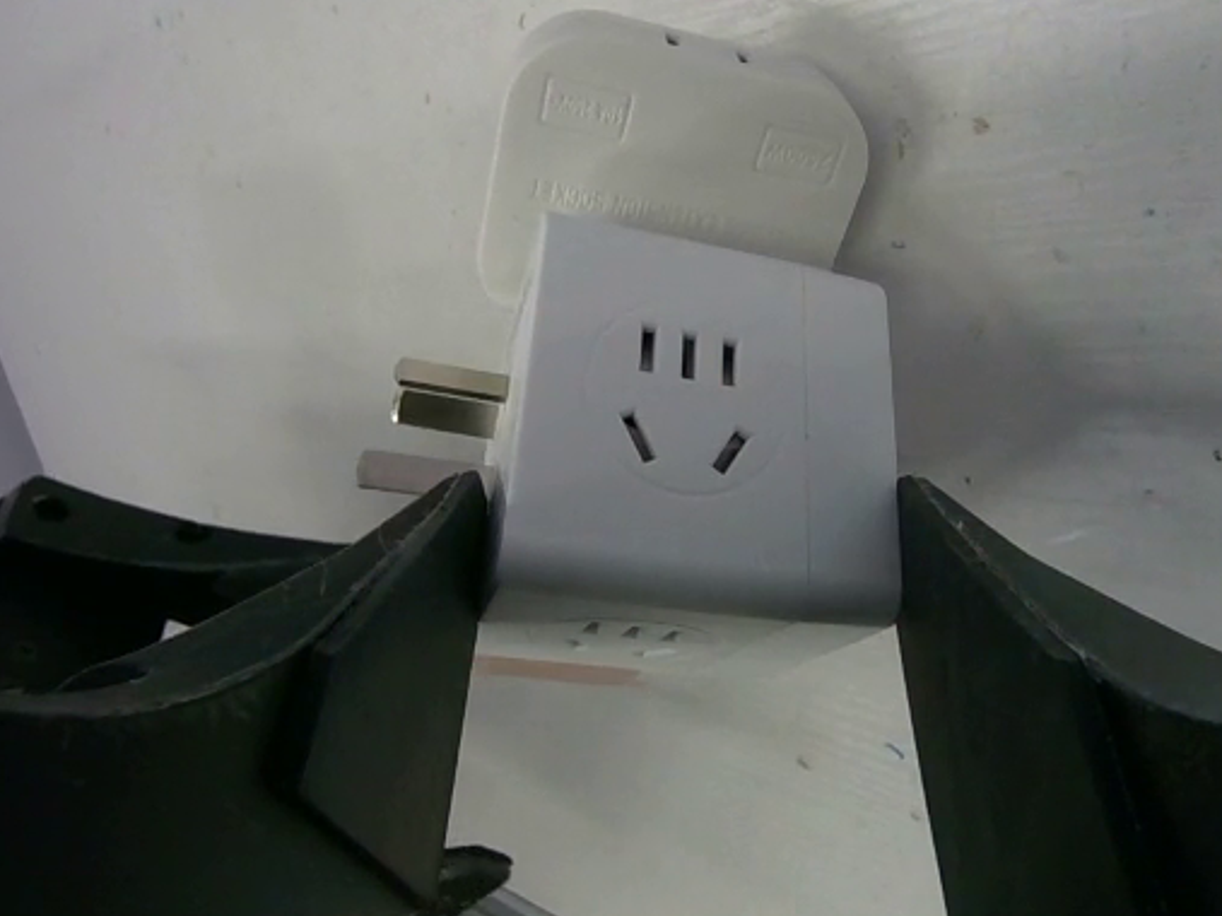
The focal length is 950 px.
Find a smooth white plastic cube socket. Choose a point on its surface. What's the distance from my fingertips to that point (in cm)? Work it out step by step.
Where the fingertips would meet: pixel (690, 503), depth ≈ 14.9 cm
Smooth white plastic cube socket: pixel (692, 451), depth ≈ 13.5 cm
Forward = object depth − fingertip depth = 13.5 − 14.9 = -1.4 cm
Right of the fingertips ≈ 0.1 cm
Down from the fingertips ≈ -0.9 cm
Total distance = √(forward² + right² + down²) = √((-1.4)² + 0.1² + (-0.9)²) = 1.7 cm
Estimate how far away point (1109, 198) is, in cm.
15.4
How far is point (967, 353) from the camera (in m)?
0.178
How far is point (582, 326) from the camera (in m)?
0.139
